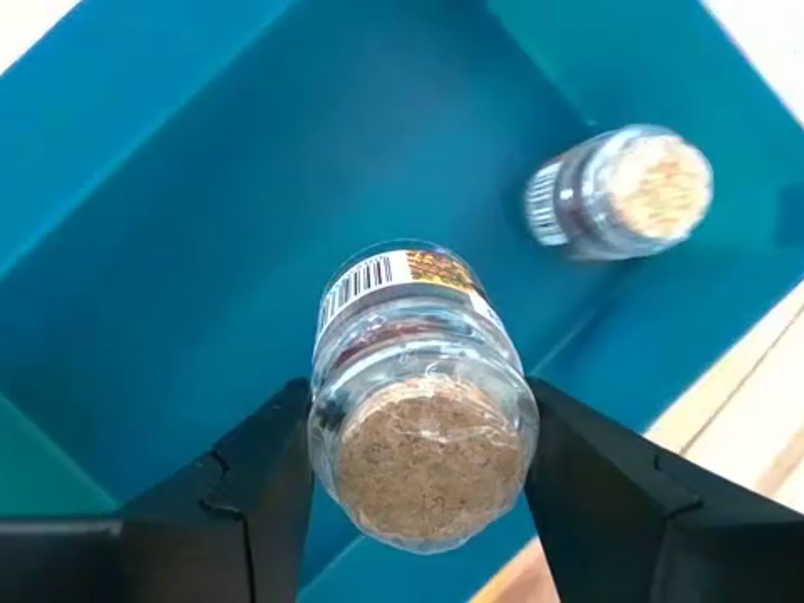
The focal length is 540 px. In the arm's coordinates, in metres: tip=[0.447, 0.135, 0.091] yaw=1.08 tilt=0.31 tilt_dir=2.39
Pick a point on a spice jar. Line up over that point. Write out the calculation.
Spice jar: pixel (422, 416)
Where the gripper would land: (420, 401)
Offset right in the image ≈ -0.004 m
Offset up in the image ≈ 0.003 m
Image right, in the arm's axes = (cos(yaw), sin(yaw)) = (cos(1.08), sin(1.08)) = (0.471, 0.882)
Image up, in the arm's axes = (-sin(yaw), cos(yaw)) = (-0.882, 0.471)
Move = offset right * image right + offset up * image up = -0.004 * (0.471, 0.882) + 0.003 * (-0.882, 0.471) = (-0.005, -0.002) m
New position = tip + move = (0.447, 0.135) + (-0.005, -0.002) = (0.442, 0.133) m
Distance to move = sqrt((-0.005)^2 + (-0.002)^2) = 0.005 m
Already lined up (within 0.02 m)? 0.005 < 0.02, so yes
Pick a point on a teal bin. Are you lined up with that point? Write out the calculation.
Teal bin: pixel (84, 262)
Where the gripper would land: (420, 401)
Offset right in the image ≈ -0.109 m
Offset up in the image ≈ 0.031 m
Image right, in the arm's axes = (cos(yaw), sin(yaw)) = (cos(1.08), sin(1.08)) = (0.471, 0.882)
Image up, in the arm's axes = (-sin(yaw), cos(yaw)) = (-0.882, 0.471)
Move = offset right * image right + offset up * image up = -0.109 * (0.471, 0.882) + 0.031 * (-0.882, 0.471) = (-0.079, -0.082) m
New position = tip + move = (0.447, 0.135) + (-0.079, -0.082) = (0.368, 0.053) m
Distance to move = sqrt((-0.079)^2 + (-0.082)^2) = 0.114 m
Lined up (within 0.02 m)? 0.114 >= 0.02, so no
